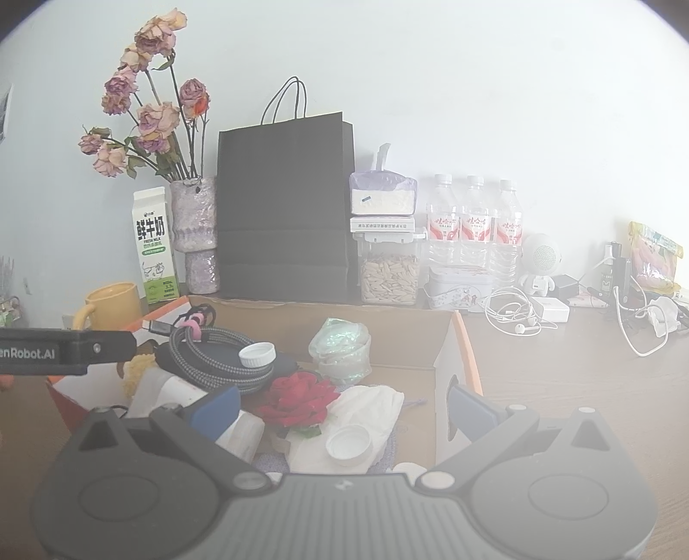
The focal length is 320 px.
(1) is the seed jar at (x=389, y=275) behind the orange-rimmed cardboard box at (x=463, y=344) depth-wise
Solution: Yep.
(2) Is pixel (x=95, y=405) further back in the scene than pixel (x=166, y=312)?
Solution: Nope.
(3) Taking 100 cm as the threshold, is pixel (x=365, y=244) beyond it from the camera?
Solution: Nope.
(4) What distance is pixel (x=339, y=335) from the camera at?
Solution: Roughly 30.8 cm.
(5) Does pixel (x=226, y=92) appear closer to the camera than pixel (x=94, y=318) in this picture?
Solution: Nope.
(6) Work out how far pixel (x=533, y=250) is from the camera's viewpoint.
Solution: It's roughly 51.9 cm from the lens.
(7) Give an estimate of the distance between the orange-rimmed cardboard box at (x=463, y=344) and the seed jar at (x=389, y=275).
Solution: I'd say 29.2 cm.
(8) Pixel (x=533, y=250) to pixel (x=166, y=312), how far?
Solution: I get 60.5 cm.
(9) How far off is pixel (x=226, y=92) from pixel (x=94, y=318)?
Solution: I'd say 55.1 cm.
